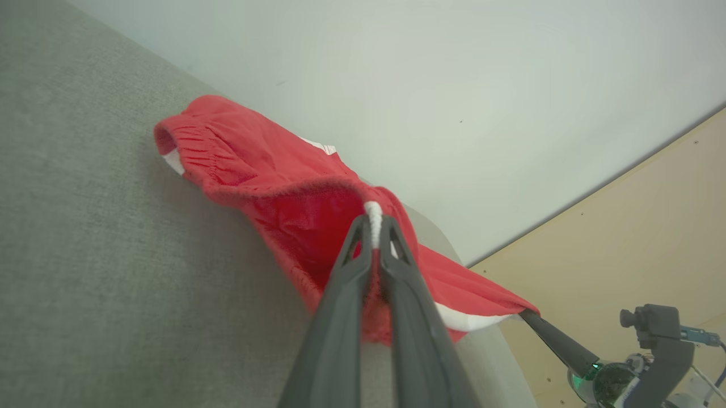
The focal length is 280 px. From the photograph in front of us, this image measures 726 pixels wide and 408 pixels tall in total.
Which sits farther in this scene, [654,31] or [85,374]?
[654,31]

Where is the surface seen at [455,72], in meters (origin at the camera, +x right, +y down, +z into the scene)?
(0.195, -0.308, 0.578)

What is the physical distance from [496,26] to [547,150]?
1.571 ft

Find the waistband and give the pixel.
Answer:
[199, 150]

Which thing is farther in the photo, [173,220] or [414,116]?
[414,116]

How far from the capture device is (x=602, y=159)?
0.949 m

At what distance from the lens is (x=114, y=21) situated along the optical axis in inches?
13.27

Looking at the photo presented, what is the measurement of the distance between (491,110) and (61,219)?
30.33 inches

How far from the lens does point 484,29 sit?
527 millimetres

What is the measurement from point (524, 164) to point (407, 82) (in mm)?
539

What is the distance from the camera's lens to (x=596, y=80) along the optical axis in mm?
693

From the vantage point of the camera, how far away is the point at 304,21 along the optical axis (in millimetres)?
426

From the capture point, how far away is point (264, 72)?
1.514ft

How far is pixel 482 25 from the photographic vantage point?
521 millimetres

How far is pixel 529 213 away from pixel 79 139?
1233 millimetres

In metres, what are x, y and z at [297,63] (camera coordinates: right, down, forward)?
(-0.116, -0.266, 0.468)

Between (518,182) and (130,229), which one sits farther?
(518,182)

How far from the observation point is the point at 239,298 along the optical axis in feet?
0.517
